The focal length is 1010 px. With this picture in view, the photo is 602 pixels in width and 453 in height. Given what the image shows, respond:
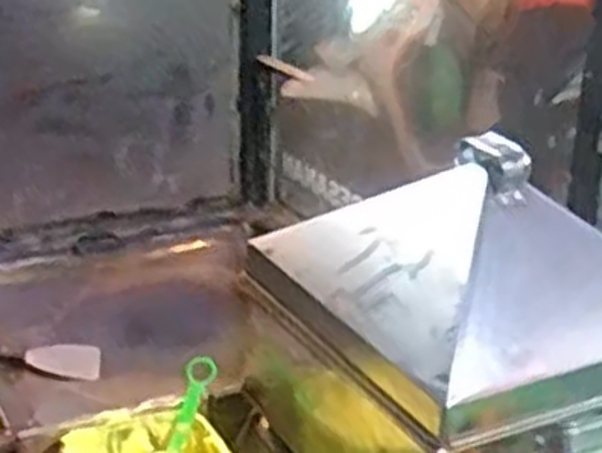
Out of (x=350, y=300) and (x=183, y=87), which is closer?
(x=350, y=300)

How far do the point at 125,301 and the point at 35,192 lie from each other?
1.198 feet

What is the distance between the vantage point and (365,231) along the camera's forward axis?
0.903 m

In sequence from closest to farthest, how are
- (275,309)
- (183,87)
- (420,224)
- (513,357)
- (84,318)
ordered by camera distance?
(513,357) → (420,224) → (275,309) → (84,318) → (183,87)

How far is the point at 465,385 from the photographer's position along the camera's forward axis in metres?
0.758

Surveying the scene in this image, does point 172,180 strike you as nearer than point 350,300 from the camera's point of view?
No

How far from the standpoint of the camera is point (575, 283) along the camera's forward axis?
0.866 meters

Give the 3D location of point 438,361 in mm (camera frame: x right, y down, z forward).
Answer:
(102, 101, 774)

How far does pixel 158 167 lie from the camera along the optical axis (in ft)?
6.333

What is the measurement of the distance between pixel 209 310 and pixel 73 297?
233mm

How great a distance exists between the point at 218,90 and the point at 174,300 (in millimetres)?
448

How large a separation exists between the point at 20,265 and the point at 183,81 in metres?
0.465

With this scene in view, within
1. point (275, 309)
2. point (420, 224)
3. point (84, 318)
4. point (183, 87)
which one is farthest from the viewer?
point (183, 87)

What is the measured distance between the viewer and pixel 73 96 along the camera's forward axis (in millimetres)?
1864

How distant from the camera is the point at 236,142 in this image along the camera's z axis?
6.193 ft

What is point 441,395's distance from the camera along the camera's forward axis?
75.8 centimetres

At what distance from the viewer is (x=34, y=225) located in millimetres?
1868

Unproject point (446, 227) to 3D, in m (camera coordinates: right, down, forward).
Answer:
(0.120, 0.001, 0.856)

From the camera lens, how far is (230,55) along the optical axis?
1.841 m

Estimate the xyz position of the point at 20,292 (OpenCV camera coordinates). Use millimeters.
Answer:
(-473, 112, 1676)

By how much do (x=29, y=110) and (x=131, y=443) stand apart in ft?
3.246

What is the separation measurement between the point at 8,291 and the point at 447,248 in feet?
3.435

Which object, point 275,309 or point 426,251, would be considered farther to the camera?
point 275,309
